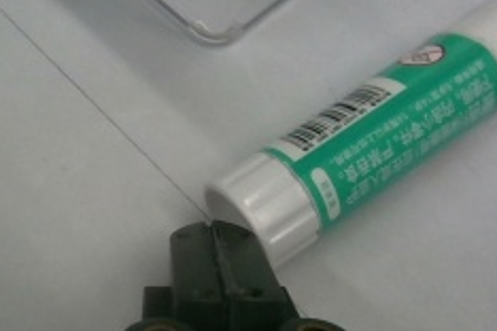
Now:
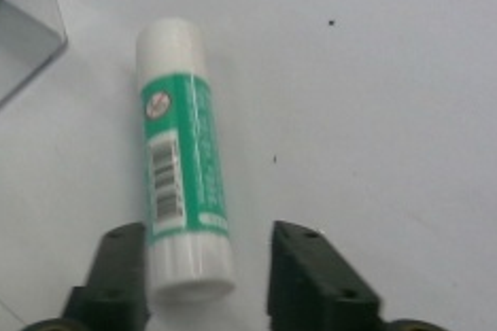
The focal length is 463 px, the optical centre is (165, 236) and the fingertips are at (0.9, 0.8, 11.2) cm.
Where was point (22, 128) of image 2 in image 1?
[284, 53]
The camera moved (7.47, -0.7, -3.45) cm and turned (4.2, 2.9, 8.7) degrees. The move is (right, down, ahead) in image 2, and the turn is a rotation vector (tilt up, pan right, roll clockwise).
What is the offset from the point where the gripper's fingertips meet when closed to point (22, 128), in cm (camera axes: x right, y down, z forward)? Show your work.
Same point in image 1: (284, 53)
Lens distortion: small
Corrected for the turn = (284, 53) rotated by (-4.2, -2.9, -8.7) degrees = (231, 79)
Shift in x = 231 - 22 = 209 px
Pixels from centre = 231 - 165 = 66 px
Depth = (focal length * move right - pixels from centre * move ahead) / shift = (463 * 7.47 - 66 * (-3.45)) / 209 = (3458.61 - (-227.7)) / 209 = 3686.31 / 209 = 17.6 cm
Right of the camera = (x - centre x) * depth / focal length = (22 - 165) * 17.6 / 463 = -5.4 cm
Down from the camera = (y - centre y) * depth / focal length = (128 - 236) * 17.6 / 463 = -4.1 cm
Offset = (right, down, depth) - fingertips = (-5.4, -4.1, 17.6) - (0.9, 0.8, 11.2) = (-6.3, -4.9, 6.4) cm
If I closed now, would that point be between the fingertips? no
